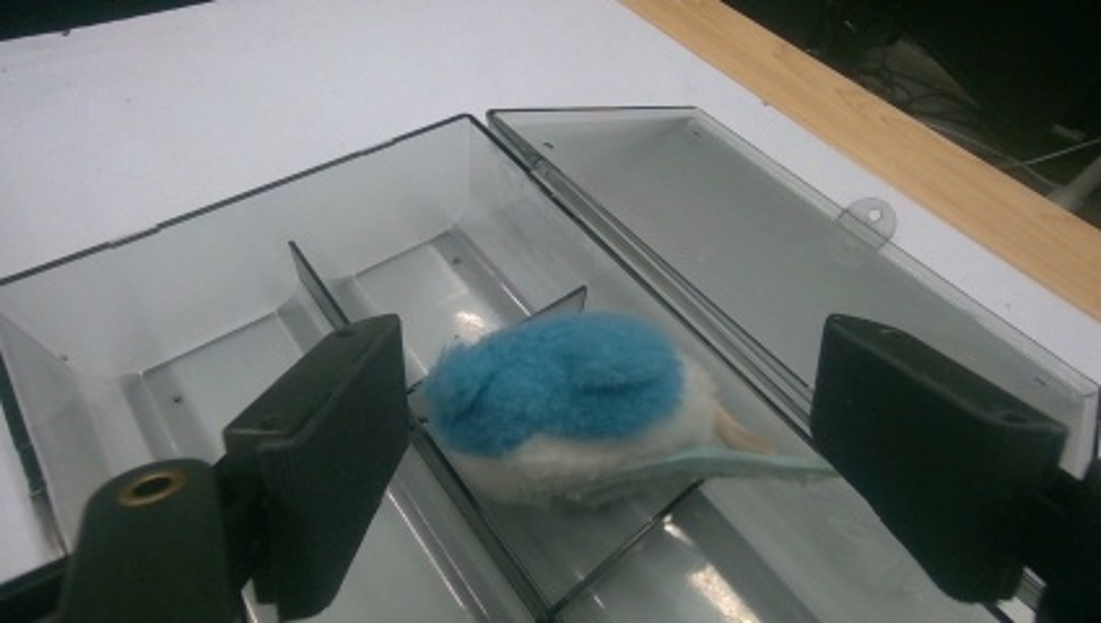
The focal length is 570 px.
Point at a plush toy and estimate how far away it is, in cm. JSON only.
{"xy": [575, 411], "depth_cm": 10.8}
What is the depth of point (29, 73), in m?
0.233
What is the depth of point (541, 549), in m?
0.139
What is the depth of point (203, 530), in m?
0.053
